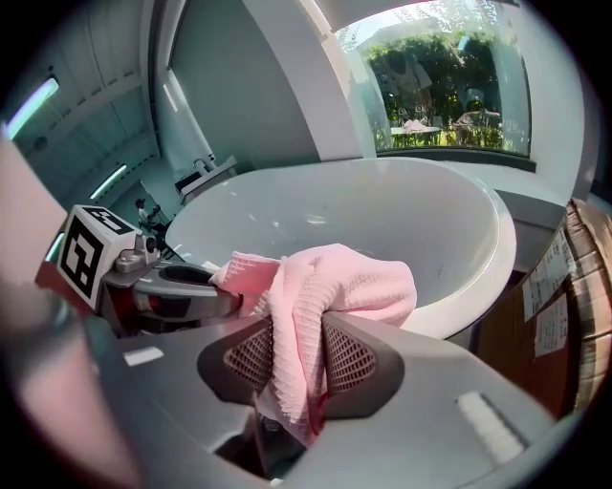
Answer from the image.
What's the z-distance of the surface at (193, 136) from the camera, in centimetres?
122.0 centimeters
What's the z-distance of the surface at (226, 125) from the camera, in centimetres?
96.8 centimeters
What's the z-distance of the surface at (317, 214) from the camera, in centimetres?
76.5 centimeters
